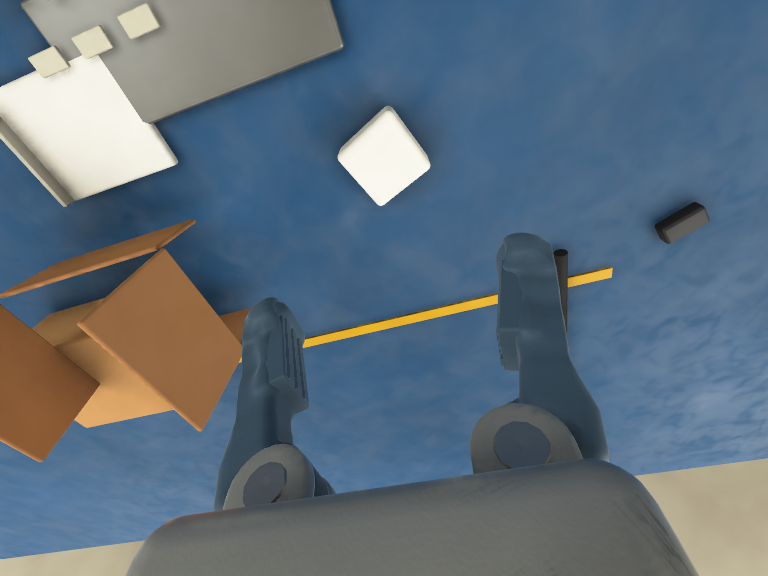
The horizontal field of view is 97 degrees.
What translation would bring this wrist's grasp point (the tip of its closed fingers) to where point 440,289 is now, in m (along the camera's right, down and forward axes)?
(0.054, 0.000, 0.218)

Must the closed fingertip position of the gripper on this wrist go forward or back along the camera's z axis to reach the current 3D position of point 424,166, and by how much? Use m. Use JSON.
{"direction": "forward", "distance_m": 0.122}

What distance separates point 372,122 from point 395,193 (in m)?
0.051

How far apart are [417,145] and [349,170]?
51mm

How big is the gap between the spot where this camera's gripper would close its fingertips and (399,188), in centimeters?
15.2

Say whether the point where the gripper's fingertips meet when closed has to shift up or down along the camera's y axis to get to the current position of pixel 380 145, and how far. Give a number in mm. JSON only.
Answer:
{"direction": "up", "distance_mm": 100}

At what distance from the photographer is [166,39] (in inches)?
8.45

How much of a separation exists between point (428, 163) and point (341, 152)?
0.205 ft

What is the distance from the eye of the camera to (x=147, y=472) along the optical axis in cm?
56.6

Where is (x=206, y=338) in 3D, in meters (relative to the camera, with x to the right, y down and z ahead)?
(-0.131, 0.037, 0.252)

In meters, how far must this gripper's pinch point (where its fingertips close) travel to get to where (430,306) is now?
0.237

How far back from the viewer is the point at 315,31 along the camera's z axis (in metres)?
0.212

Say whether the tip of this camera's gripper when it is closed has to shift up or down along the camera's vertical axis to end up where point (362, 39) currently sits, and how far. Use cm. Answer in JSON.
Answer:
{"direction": "up", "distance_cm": 16.2}

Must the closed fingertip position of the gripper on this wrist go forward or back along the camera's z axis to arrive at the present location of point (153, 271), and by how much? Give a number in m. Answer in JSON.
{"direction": "forward", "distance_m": 0.097}

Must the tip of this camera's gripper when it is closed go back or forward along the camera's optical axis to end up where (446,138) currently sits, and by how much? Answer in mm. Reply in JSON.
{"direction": "forward", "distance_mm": 134}

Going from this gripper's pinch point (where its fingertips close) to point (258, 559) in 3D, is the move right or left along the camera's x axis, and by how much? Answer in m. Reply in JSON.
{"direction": "left", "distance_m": 0.019}

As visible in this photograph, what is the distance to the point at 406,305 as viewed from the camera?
13.92 inches

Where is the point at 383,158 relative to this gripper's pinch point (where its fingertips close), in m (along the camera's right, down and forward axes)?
(-0.003, -0.093, 0.118)

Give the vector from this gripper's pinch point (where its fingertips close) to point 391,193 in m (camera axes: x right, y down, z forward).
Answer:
(0.003, -0.072, 0.134)

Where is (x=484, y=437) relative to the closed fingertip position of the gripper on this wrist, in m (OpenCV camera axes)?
(0.016, 0.026, -0.060)
